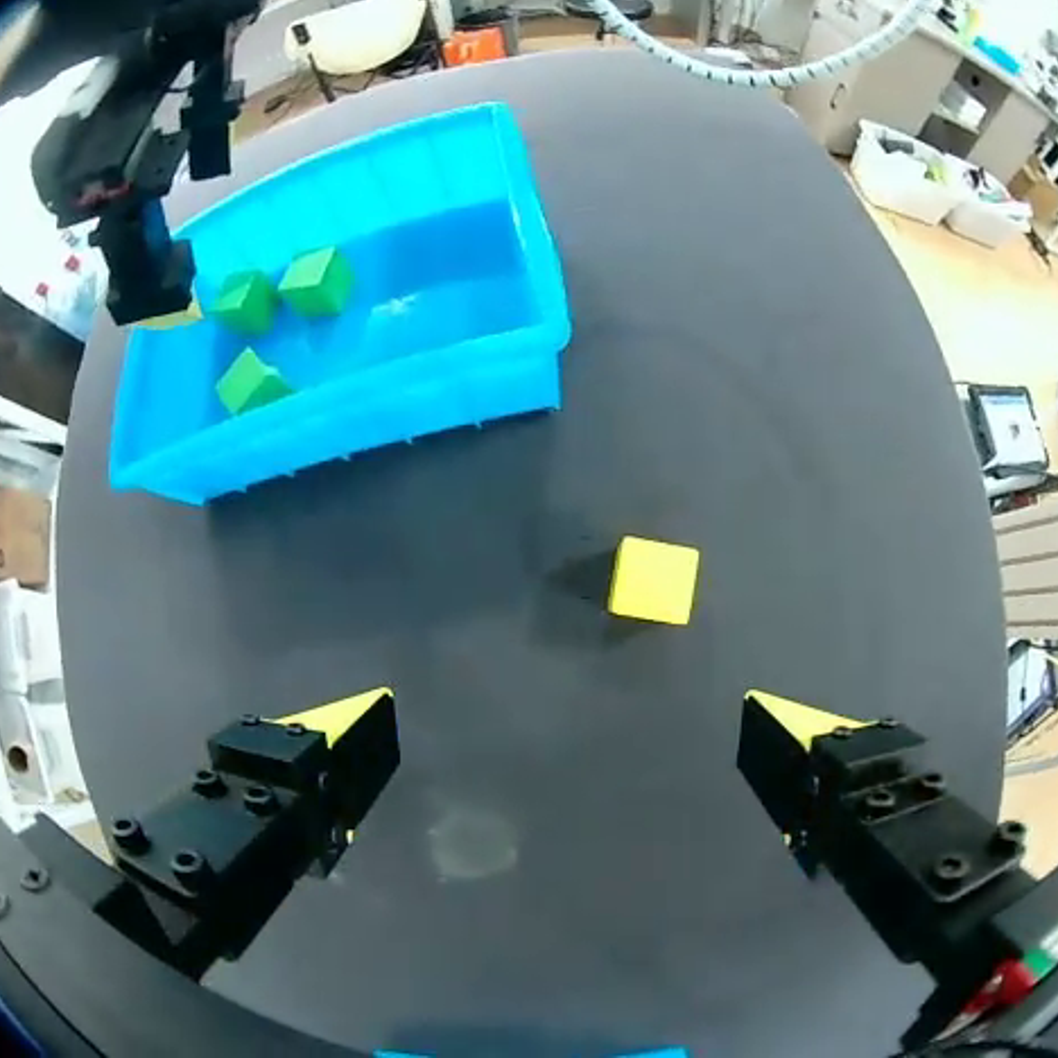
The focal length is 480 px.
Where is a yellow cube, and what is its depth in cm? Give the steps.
Position in the image: (652, 584)
Endpoints: (613, 573), (693, 588)
Apparent span = √((693 - 613)² + (588 - 573)²) = 81 px
True span ≈ 3.2 cm
Distance = focal length × true span / apparent span = 480 × 3.2 / 81 = 19.0 cm
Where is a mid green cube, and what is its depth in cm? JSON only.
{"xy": [245, 299], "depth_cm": 20.2}
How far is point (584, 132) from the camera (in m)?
0.26
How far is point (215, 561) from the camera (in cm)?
21.5
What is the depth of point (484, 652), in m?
0.21
